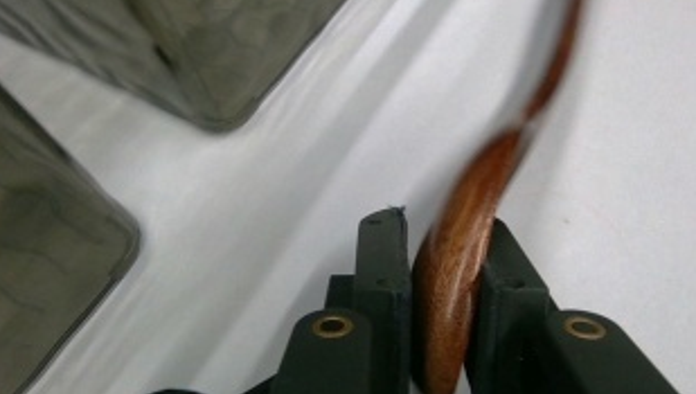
- How far does the camera sit from the spoon at (460, 253) (centimeters)? Roughly is fine. Answer in JSON.
- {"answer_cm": 8}
- If I'm looking through this camera, how far away is the surface at (469, 25) (centimeters)? Roughly is fine. Answer in JSON.
- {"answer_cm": 15}
- How far into the scene is the surface at (57, 230), counting from the camera (centimeters)? Roughly is fine. Answer in JSON.
- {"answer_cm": 10}
- What's the distance from my viewpoint to the surface at (174, 219) (centimeters)? Roughly is fine. Answer in JSON.
- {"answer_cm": 13}
- Tell which is farther away: the surface at (582, 66) or the surface at (510, 381). Answer in JSON.
- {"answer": "surface at (582, 66)"}
- is the surface at (413, 154) further away than 28 cm from cam
Answer in JSON.
- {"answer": false}
- distance camera the surface at (104, 201)
(in centimeters) Roughly is fine. Answer in JSON.
- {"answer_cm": 11}
